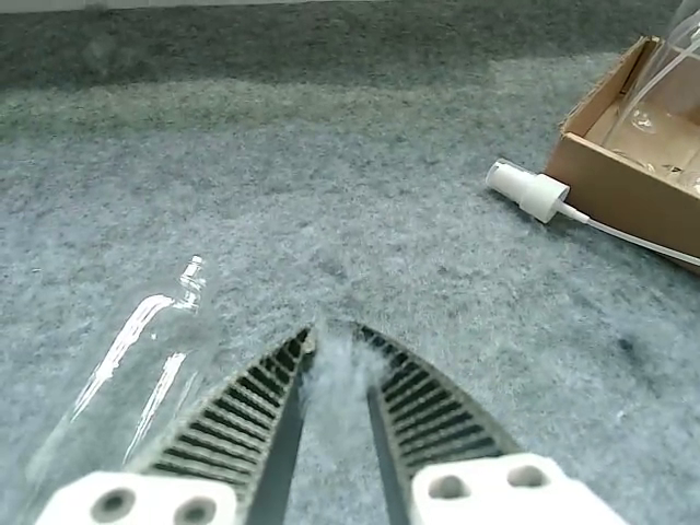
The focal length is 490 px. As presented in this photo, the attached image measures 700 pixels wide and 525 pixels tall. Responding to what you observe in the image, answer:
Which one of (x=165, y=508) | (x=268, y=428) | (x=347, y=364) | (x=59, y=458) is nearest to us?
(x=165, y=508)

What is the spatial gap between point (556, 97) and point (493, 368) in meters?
0.228

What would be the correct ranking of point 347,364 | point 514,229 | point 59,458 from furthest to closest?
1. point 514,229
2. point 59,458
3. point 347,364

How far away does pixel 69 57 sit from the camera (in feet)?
1.083

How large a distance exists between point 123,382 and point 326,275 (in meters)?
0.097

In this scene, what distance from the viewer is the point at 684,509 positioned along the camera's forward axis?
18.2 centimetres

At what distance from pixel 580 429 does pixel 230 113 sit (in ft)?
0.836

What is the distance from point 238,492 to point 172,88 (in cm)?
29.9

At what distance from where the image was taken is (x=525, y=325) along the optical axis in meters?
0.227

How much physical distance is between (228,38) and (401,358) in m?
0.325

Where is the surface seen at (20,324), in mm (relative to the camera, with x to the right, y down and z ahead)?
(-137, 26, 206)

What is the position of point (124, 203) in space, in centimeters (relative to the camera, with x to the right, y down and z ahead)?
(-11.5, -2.9, 25.3)

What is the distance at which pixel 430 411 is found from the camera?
9.8cm

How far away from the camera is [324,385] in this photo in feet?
0.391

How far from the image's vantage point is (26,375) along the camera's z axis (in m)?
0.193

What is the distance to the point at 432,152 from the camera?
29.9 centimetres

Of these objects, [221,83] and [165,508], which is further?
[221,83]

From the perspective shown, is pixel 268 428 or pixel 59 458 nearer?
pixel 268 428

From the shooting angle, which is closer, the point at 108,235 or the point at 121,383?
the point at 121,383

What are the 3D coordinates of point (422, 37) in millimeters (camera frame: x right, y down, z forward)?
(57, -174, 386)

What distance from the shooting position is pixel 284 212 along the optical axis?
258mm

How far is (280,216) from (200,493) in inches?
7.64

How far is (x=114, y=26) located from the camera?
14.15 inches
